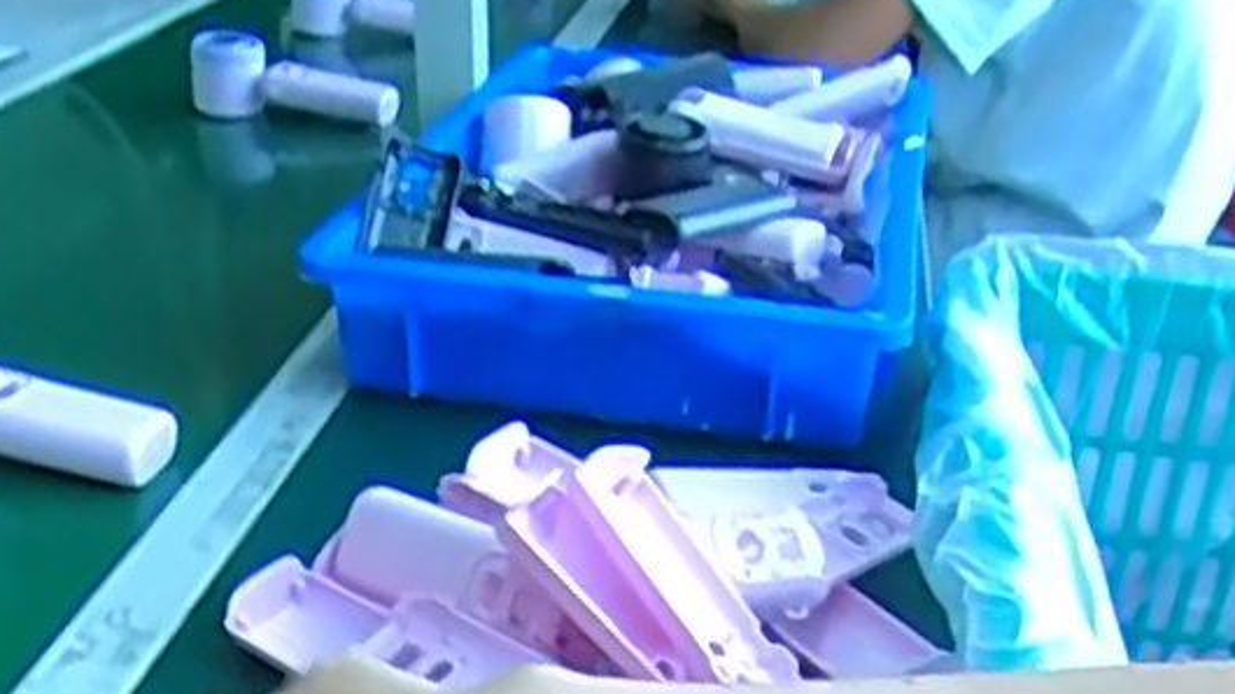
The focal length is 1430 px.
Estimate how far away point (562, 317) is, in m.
0.782
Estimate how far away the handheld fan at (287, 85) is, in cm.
114.0
